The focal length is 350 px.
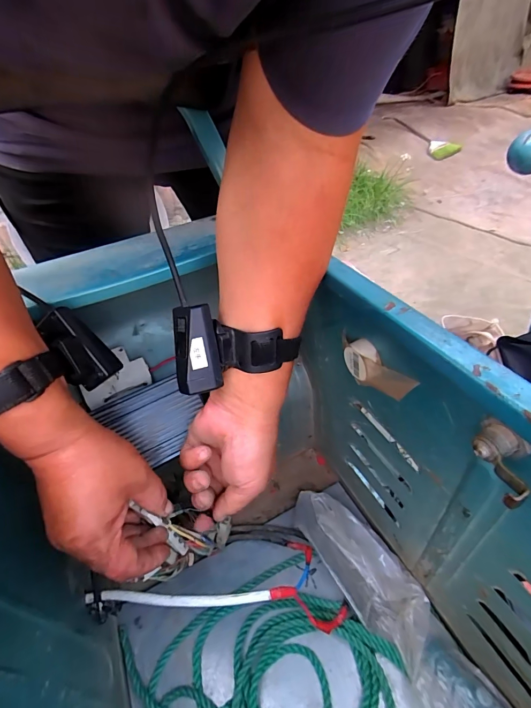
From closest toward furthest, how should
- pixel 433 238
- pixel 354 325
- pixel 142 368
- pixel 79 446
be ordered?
pixel 79 446 < pixel 354 325 < pixel 142 368 < pixel 433 238

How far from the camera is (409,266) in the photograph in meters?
1.405

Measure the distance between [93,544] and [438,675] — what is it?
0.325 metres

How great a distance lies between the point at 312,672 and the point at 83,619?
0.235 meters

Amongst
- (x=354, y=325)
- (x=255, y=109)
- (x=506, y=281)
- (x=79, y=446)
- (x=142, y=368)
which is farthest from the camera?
(x=506, y=281)

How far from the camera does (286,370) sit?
30.8 centimetres

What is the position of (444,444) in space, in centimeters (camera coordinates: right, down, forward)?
(13.8, 6.9, 27.0)

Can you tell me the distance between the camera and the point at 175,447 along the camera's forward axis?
378mm

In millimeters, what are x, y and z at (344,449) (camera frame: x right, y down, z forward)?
(101, 122, 450)

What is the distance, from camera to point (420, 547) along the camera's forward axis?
1.176ft

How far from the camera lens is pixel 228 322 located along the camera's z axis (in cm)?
29.2

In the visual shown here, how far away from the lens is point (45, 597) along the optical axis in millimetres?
294

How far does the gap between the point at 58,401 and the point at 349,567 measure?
1.178 ft

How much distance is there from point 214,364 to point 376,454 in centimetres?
21.6

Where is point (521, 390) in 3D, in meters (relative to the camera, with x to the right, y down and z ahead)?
(0.132, 0.019, 0.181)

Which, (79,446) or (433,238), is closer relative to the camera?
(79,446)

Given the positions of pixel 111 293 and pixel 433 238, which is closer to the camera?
pixel 111 293

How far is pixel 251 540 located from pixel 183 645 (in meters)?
0.127

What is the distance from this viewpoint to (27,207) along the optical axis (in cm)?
42.8

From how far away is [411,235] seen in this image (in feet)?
5.398

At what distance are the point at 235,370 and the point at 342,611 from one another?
29.0cm

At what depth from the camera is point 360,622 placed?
1.214ft

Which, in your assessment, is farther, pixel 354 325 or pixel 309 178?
pixel 354 325
